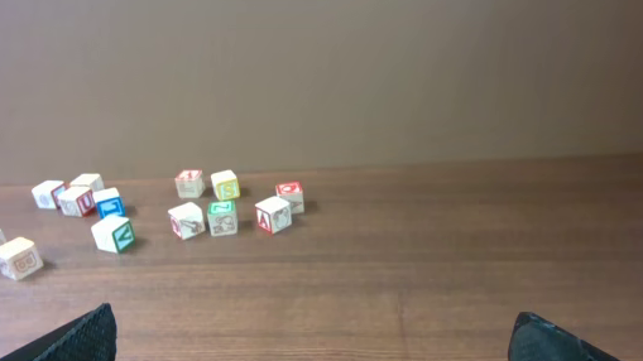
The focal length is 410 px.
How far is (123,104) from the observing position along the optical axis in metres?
0.59

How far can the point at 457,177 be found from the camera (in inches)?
22.92

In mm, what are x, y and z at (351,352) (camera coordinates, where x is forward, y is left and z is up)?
(316, -23, -133)

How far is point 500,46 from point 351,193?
0.929 ft

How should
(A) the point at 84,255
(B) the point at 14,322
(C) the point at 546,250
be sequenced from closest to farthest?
(B) the point at 14,322
(C) the point at 546,250
(A) the point at 84,255

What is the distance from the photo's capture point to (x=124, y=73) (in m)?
0.57

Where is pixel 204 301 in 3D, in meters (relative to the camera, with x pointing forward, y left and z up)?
(0.376, 0.109, -0.112)

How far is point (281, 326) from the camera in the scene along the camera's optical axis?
0.34m

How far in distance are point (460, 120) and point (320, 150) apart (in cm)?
21.0

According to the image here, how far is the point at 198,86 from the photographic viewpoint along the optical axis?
1.887 feet

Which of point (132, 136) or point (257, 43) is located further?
point (132, 136)

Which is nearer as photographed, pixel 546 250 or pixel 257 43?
pixel 546 250

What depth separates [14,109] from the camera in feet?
1.93

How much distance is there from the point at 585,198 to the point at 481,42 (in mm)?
240

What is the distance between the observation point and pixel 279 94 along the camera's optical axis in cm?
58.1

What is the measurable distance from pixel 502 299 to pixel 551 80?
365mm

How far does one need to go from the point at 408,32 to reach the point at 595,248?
337mm

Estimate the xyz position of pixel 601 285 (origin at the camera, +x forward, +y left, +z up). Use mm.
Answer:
(368, -251, -94)

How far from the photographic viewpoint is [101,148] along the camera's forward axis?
61.5 centimetres

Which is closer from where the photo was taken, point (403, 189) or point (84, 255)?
point (84, 255)

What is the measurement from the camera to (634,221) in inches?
18.00

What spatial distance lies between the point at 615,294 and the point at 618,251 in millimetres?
72

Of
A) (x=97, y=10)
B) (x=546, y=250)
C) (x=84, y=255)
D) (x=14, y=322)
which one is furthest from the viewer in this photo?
(x=97, y=10)
